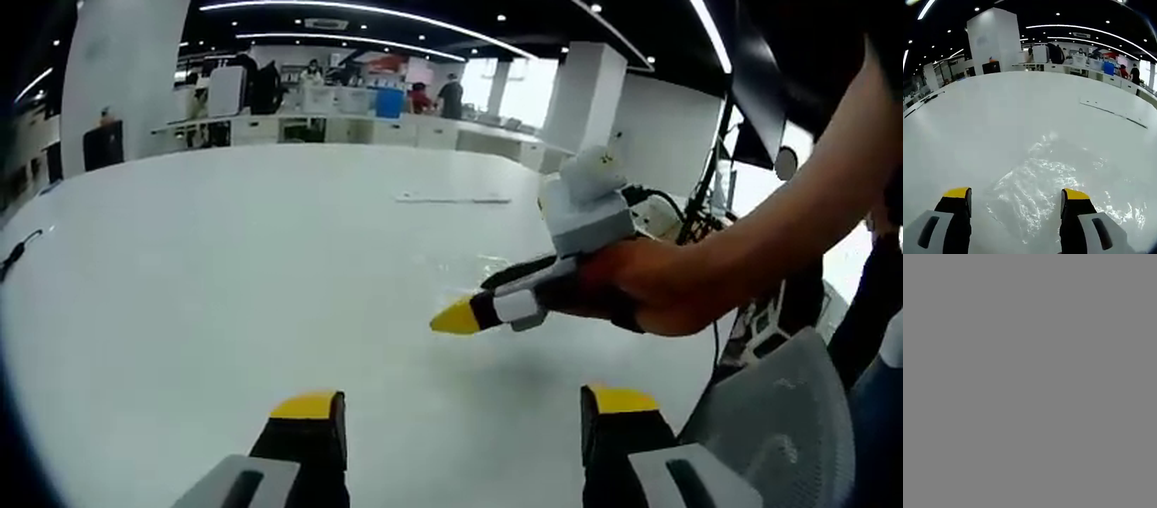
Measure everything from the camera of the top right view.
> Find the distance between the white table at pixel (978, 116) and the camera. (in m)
about 0.298m
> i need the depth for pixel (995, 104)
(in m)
about 0.359m
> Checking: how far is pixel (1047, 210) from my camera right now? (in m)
about 0.107m
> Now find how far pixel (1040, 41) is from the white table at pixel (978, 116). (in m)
about 5.445m
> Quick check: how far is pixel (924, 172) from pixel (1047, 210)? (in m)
about 0.236m
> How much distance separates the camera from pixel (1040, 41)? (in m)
about 4.021m
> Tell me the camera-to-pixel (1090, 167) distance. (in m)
about 0.154m
